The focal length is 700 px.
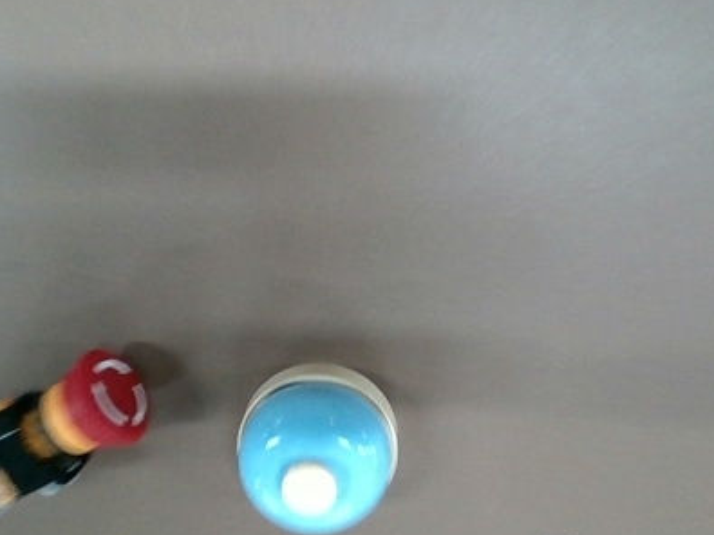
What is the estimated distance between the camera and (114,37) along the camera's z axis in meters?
0.26

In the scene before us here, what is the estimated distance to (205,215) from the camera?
10.69 inches

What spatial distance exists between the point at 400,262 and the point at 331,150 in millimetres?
50

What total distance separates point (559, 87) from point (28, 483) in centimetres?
24.9

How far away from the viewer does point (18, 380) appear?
0.29m

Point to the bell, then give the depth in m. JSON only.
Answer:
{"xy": [313, 450], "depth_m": 0.252}

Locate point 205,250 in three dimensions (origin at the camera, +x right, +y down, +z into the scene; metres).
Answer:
(-0.059, -0.006, 0.274)

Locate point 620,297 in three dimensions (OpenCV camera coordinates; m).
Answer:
(0.104, 0.012, 0.271)

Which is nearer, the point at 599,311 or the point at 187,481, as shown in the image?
the point at 599,311

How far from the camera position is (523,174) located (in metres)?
0.26

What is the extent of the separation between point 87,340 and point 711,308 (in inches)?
9.83

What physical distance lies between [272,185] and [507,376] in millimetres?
120

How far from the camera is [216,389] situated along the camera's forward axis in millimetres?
287

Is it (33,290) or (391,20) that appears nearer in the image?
(391,20)

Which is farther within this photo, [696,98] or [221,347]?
[221,347]

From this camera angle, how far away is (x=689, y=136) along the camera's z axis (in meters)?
0.26

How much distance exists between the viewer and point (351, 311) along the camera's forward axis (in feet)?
0.91

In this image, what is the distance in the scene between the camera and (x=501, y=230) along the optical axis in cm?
26.8
